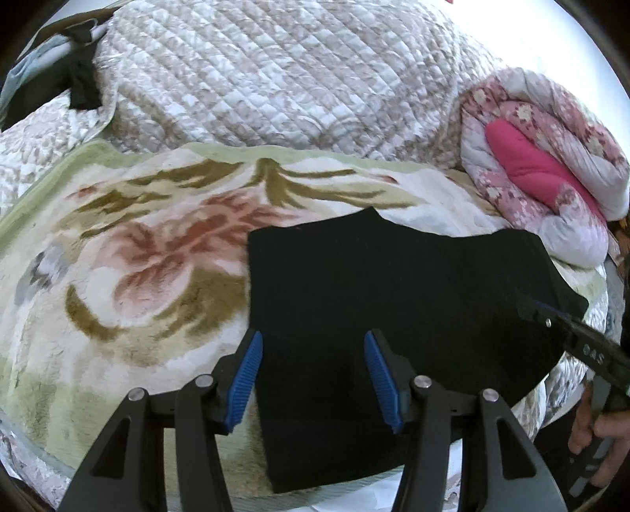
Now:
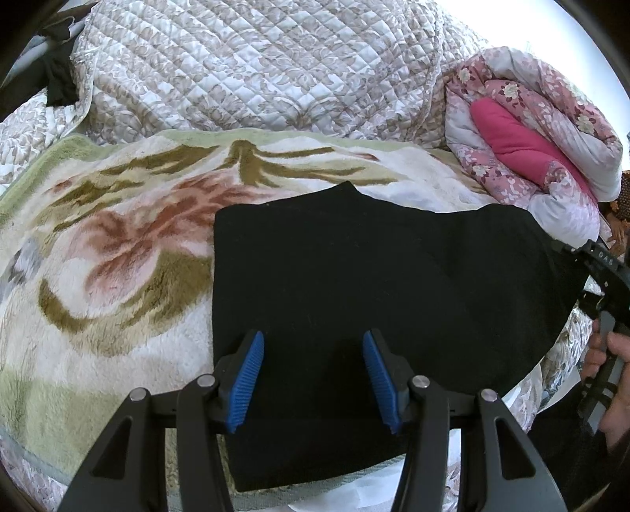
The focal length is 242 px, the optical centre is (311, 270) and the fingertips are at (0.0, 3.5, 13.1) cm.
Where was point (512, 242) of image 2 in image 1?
[524, 267]
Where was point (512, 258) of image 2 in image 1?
[523, 282]
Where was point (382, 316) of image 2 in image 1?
[395, 330]
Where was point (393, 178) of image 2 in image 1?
[412, 202]
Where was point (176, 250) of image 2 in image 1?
[210, 267]
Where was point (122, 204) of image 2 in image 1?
[150, 216]
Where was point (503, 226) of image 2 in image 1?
[514, 250]
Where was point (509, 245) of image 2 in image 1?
[520, 270]
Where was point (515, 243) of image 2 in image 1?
[526, 267]
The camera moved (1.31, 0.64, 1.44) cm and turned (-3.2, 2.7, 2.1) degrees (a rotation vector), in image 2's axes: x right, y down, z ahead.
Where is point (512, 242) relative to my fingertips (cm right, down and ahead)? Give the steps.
In image 1: (524, 267)
Lens distortion: too large to triangulate
Estimated depth ≈ 20.4 cm
Right of the camera ≈ 23.0 cm
Down from the camera ≈ -3.2 cm
From the fingertips = (right, down, depth) − fingertips = (23.0, -3.2, 20.4) − (0.0, 3.5, 13.1) = (23.0, -6.7, 7.3) cm
Between the fingers? no
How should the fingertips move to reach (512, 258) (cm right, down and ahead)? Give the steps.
In image 1: (523, 282)
Lens distortion: too large to triangulate
Estimated depth ≈ 18.8 cm
Right of the camera ≈ 21.1 cm
Down from the camera ≈ -1.3 cm
From the fingertips = (right, down, depth) − fingertips = (21.1, -1.3, 18.8) − (0.0, 3.5, 13.1) = (21.1, -4.8, 5.7) cm
Between the fingers? no
